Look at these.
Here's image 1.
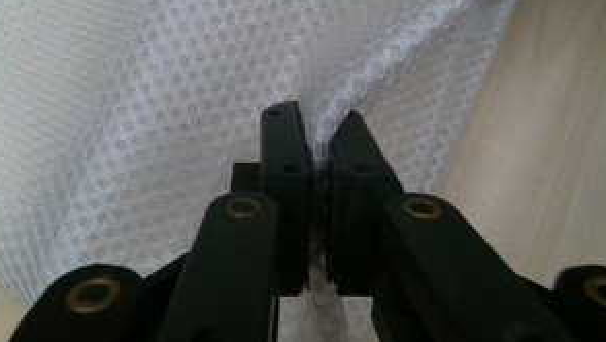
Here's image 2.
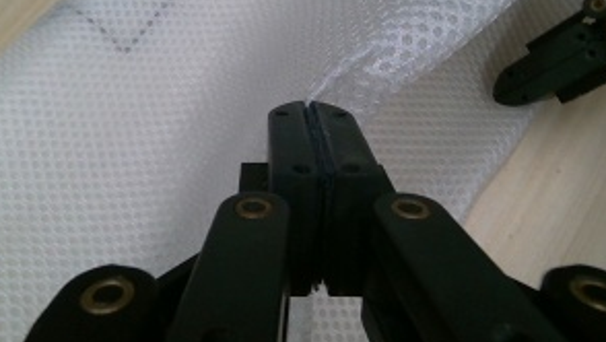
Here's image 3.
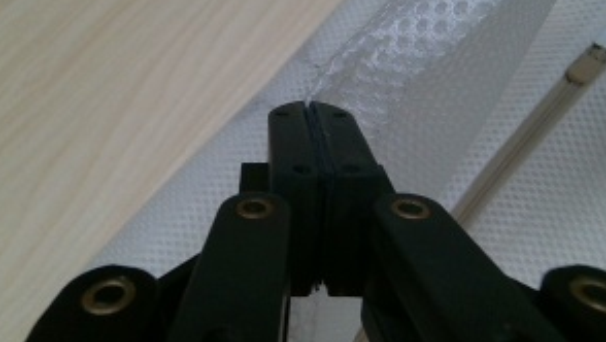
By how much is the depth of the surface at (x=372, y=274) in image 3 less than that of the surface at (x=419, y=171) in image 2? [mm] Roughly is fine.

99 mm

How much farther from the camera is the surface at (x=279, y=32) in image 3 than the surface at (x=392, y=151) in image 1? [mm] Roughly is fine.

121 mm

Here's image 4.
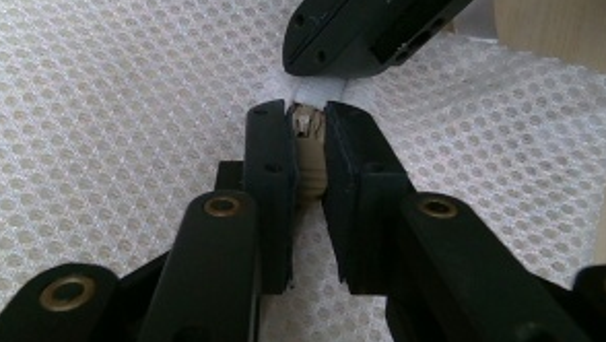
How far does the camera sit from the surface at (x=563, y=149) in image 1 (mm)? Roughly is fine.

Approx. 146 mm

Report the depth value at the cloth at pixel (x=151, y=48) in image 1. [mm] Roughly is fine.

Approx. 124 mm

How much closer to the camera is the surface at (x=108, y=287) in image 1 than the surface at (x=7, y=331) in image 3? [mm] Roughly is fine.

154 mm

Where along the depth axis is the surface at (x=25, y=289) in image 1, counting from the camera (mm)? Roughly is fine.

Approx. 124 mm

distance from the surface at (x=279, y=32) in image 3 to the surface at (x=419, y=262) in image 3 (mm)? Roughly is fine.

Approx. 211 mm

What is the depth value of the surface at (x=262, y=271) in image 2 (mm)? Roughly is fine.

Approx. 62 mm

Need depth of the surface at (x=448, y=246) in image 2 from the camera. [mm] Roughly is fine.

Approx. 68 mm

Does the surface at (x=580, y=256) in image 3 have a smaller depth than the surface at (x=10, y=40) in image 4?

Nope

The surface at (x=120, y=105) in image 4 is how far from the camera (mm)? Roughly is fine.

Approx. 111 mm

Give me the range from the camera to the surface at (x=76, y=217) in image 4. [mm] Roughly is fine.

Approx. 103 mm

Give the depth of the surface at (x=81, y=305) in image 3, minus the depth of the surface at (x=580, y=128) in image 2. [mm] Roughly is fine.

-137 mm

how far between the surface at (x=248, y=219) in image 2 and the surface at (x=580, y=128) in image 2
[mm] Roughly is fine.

Approx. 178 mm

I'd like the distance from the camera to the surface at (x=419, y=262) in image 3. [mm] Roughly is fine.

Approx. 64 mm

